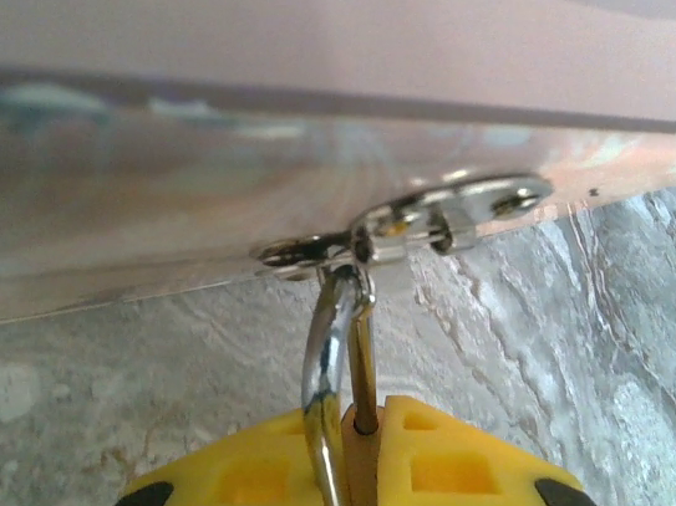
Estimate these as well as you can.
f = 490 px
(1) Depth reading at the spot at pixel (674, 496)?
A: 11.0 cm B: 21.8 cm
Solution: B
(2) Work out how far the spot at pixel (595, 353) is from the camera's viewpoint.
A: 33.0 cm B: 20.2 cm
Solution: B
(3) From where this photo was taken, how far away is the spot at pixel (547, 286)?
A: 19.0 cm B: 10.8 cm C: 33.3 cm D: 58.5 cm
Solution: A
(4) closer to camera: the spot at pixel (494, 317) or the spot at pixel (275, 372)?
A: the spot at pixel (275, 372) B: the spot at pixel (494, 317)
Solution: A
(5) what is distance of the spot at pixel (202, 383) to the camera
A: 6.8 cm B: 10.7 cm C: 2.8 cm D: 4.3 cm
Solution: B
